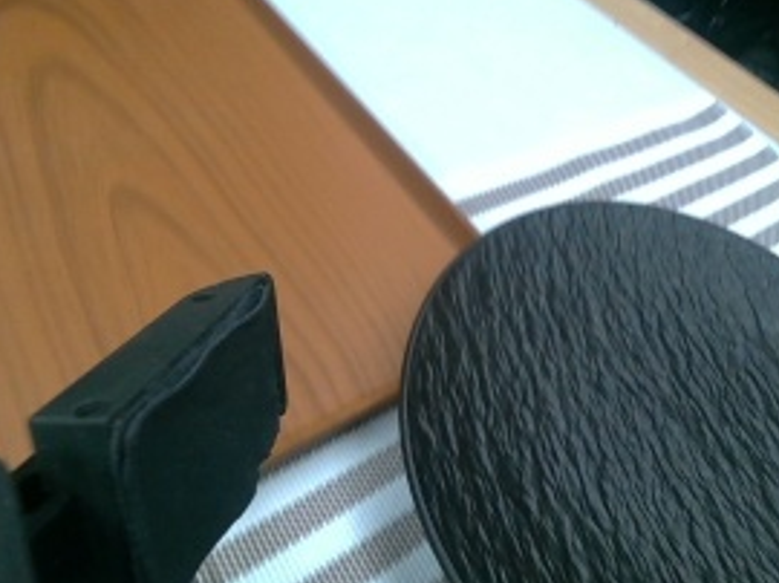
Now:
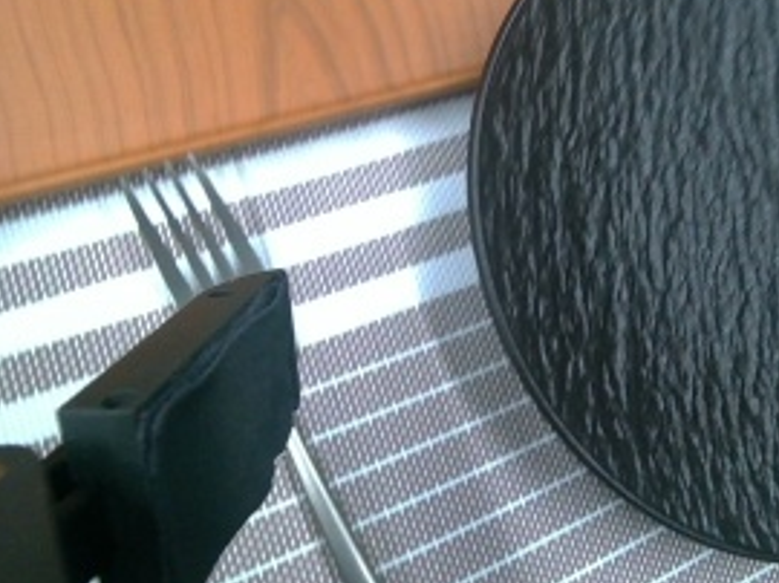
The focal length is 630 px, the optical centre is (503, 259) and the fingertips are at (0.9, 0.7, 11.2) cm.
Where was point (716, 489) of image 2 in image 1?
out of view
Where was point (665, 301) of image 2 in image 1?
[617, 540]
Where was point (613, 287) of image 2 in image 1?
[565, 539]
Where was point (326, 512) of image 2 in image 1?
out of view
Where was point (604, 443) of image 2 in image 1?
out of view
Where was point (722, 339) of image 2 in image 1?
[684, 561]
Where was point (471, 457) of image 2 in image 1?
out of view
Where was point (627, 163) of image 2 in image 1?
[543, 425]
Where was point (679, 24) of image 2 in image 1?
[550, 306]
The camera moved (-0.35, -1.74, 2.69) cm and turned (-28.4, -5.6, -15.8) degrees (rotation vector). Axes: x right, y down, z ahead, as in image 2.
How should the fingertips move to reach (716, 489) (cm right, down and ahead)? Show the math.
Same point in image 1: out of view, so can't triangulate
Estimated depth ≈ 17.9 cm
Right of the camera = (x − centre x) × depth / focal length = (716 − 503) × 17.9 / 630 = 6.1 cm
Down from the camera = (y − centre y) × depth / focal length = (489 − 259) × 17.9 / 630 = 6.5 cm
Offset = (right, down, depth) − fingertips = (6.1, 6.5, 17.9) − (0.9, 0.7, 11.2) = (5.2, 5.8, 6.7) cm
Between the fingers? no
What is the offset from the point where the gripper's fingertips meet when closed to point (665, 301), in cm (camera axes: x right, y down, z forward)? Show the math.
Same point in image 1: (617, 540)
Lens distortion: small
Without the rotation = (617, 540) rotated by (28.4, 5.6, 15.8) degrees = (634, 243)
Disparity in y = 243 − 301 = -58 px
Pixels from centre = 243 − 259 = -16 px
Depth = (focal length × move down − pixels from centre × move ahead) / disparity = (630 × (-1.74) − (-16) × 2.69) / (-58) = (-1096.2 − (-43.04)) / (-58) = -1053.16 / (-58) = 18.2 cm
Right of the camera = (x − centre x) × depth / focal length = (665 − 503) × 18.2 / 630 = 4.7 cm
Down from the camera = (y − centre y) × depth / focal length = (301 − 259) × 18.2 / 630 = 1.2 cm
Offset = (right, down, depth) − fingertips = (4.7, 1.2, 18.2) − (0.9, 0.7, 11.2) = (3.8, 0.5, 7.0) cm
Between the fingers? no
